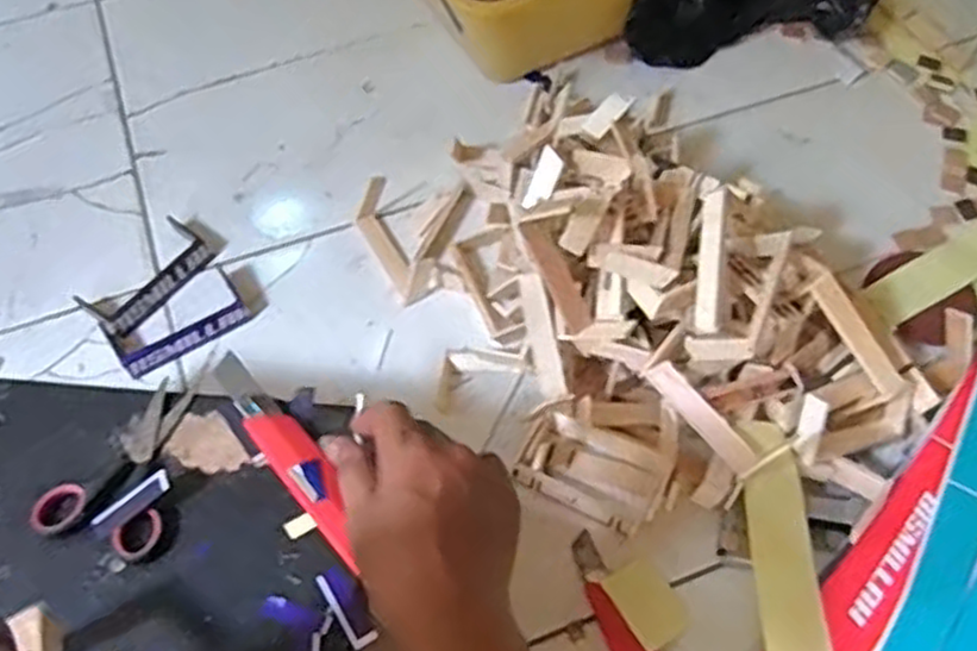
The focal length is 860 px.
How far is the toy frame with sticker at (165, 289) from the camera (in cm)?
73.4
